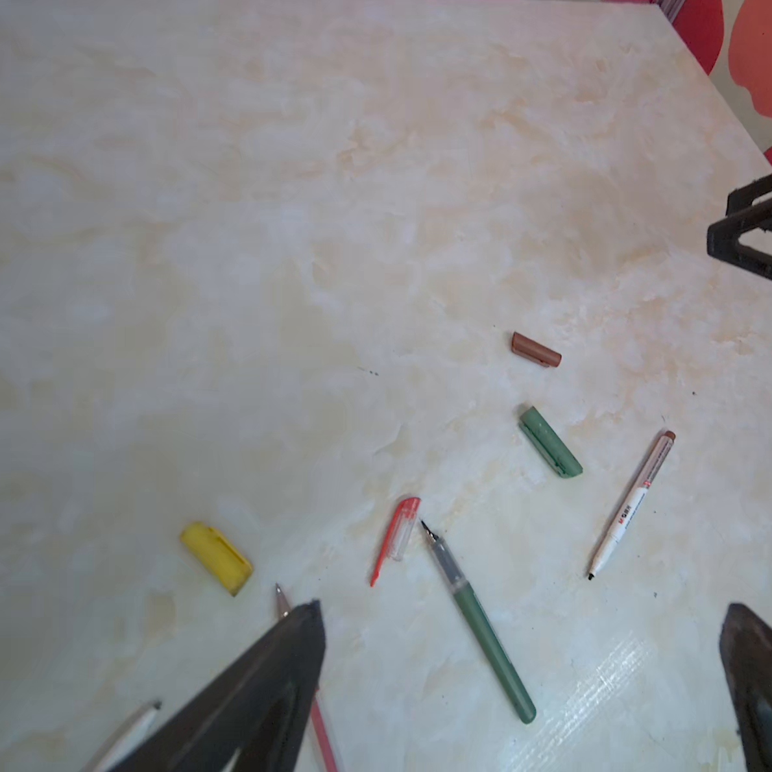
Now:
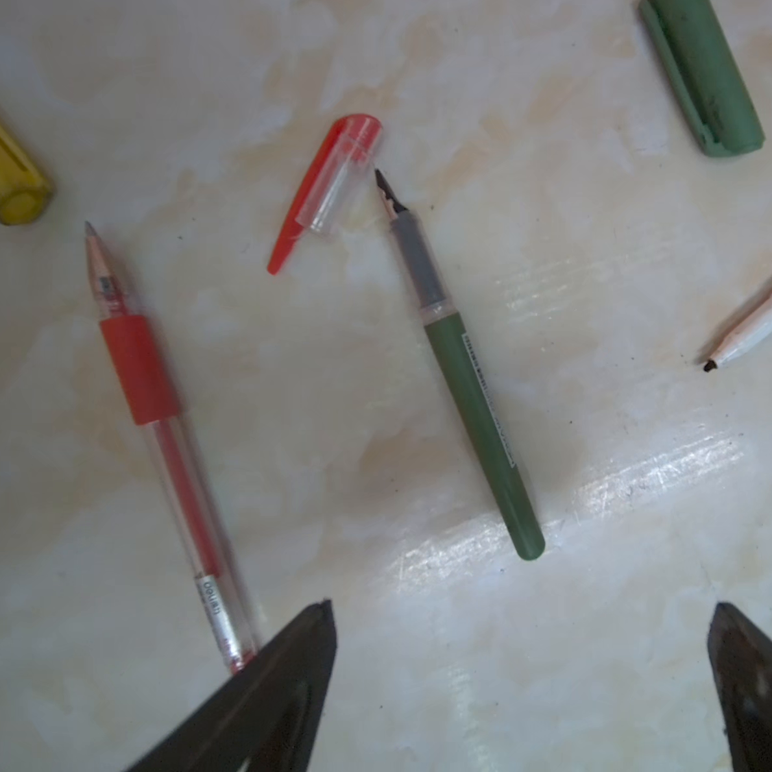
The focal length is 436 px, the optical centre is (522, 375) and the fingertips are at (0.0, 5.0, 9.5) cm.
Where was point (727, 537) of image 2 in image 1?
[628, 675]
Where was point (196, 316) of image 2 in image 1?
[328, 622]
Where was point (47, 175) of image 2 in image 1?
[251, 562]
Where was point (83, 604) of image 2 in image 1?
out of view
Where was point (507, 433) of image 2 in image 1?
[503, 644]
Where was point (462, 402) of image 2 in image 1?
[478, 632]
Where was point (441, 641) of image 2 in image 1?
out of view
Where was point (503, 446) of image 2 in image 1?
[503, 651]
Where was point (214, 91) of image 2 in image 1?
[337, 500]
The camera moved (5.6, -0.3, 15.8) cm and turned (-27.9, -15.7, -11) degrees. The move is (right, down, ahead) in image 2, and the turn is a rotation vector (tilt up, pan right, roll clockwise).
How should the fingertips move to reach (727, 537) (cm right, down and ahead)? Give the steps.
In image 1: (628, 675)
Lens distortion: small, but non-square pixels can throw off triangulation
Depth ≈ 16.1 cm
Right of the camera ≈ 7.6 cm
Down from the camera ≈ 5.6 cm
Offset = (right, down, depth) − fingertips = (7.6, 5.6, 16.1) − (0.0, 5.0, 9.5) = (7.6, 0.6, 6.6) cm
Would closing now pinch that exact spot? no
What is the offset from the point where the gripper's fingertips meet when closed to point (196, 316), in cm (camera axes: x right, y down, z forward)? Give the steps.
In image 1: (328, 622)
Lens distortion: small
Without the rotation = (328, 622) rotated by (27.9, 15.7, 11) degrees = (457, 356)
Parallax in x = 457 − 196 = 261 px
Pixels from centre = 457 − 522 = -65 px
Depth = (focal length × move right − pixels from centre × move ahead) ÷ parallax = (436 × 5.6 − (-65) × 15.8) ÷ 261 = (2441.6 − (-1027)) ÷ 261 = 3468.6 ÷ 261 = 13.3 cm
Right of the camera = (x − centre x) × depth ÷ focal length = (196 − 522) × 13.3 ÷ 436 = -9.9 cm
Down from the camera = (y − centre y) × depth ÷ focal length = (316 − 375) × 13.3 ÷ 436 = -1.8 cm
Offset = (right, down, depth) − fingertips = (-9.9, -1.8, 13.3) − (0.0, 5.0, 9.5) = (-9.9, -6.8, 3.8) cm
Would closing now pinch that exact spot? no
